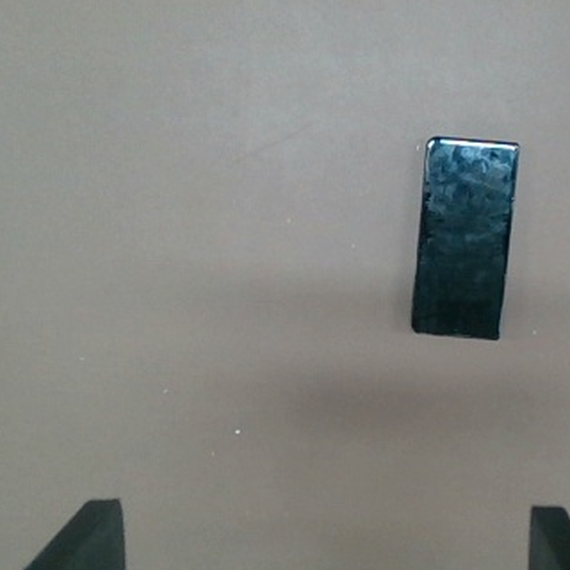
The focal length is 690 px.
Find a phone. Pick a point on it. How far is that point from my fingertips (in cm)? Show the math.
Where the fingertips would meet: at (333, 520), depth ≈ 16.4 cm
Phone: at (471, 173), depth ≈ 54.0 cm
Forward = object depth - fingertip depth = 54.0 - 16.4 = 37.6 cm
Right of the fingertips ≈ 8.3 cm
Down from the fingertips ≈ -13.5 cm
Total distance = sqrt(forward^2 + right^2 + down^2) = sqrt(37.6^2 + 8.3^2 + (-13.5)^2) = 40.8 cm
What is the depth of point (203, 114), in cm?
53.9
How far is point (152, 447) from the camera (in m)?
0.58
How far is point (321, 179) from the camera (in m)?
0.55
